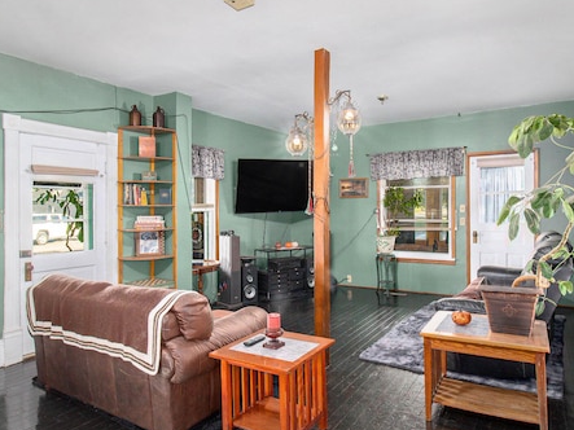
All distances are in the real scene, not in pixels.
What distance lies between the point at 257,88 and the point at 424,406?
3.60 m

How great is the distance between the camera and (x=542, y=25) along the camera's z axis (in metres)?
3.03

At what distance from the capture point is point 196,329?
2.34 m

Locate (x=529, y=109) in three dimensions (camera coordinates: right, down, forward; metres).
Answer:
(3.27, -1.42, 5.35)

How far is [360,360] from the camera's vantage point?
351 cm

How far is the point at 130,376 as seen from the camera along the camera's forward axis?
2.43 meters

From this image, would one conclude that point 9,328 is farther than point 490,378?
Yes

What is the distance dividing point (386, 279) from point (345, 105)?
3.30 meters

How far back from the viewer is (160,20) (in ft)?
10.0

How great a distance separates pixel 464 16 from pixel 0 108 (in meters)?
3.88

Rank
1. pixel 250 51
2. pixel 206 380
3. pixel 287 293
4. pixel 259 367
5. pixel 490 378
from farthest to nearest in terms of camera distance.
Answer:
pixel 287 293
pixel 250 51
pixel 490 378
pixel 206 380
pixel 259 367

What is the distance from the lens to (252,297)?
5.76 meters

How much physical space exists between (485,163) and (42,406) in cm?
566

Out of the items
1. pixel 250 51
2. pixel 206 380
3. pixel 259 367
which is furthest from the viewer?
pixel 250 51

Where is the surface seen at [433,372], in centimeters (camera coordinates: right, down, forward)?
(98, 106, 269)

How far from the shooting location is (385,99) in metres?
4.99

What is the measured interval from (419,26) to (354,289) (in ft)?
14.4

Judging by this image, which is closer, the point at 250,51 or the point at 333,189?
the point at 250,51

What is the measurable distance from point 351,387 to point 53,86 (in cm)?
385

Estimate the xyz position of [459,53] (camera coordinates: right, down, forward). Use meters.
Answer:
(1.55, -1.45, 3.60)

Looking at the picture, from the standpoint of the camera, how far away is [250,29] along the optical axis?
125 inches

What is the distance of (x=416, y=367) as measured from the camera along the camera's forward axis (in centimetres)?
331
